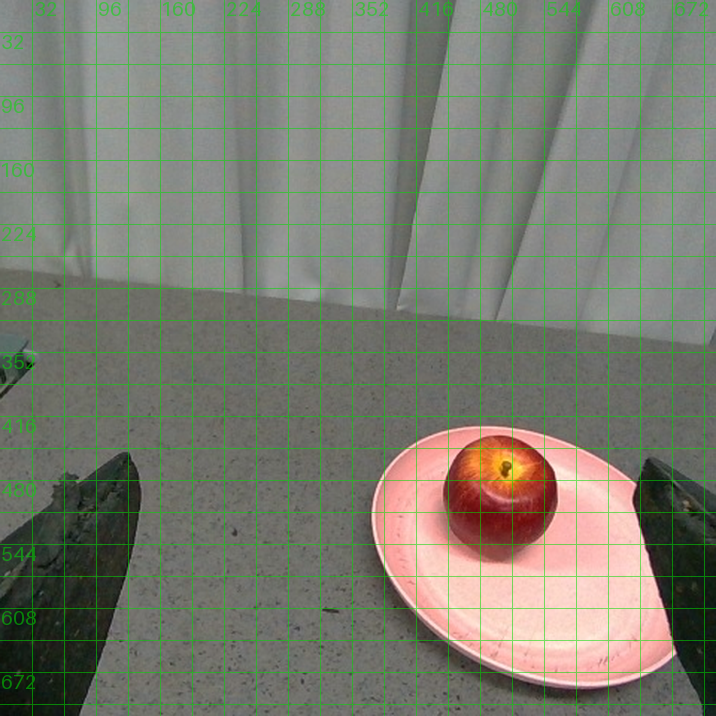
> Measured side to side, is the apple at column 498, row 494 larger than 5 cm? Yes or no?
yes
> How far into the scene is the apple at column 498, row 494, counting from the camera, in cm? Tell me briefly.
It's about 40.2 cm away.
